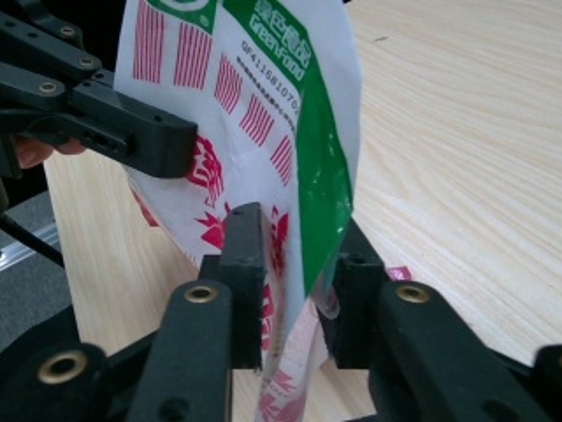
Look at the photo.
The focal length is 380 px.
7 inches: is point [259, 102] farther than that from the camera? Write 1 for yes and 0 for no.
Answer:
0
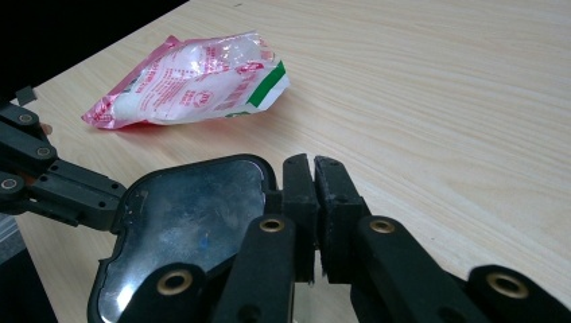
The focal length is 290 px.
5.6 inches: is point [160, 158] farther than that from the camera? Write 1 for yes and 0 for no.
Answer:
1
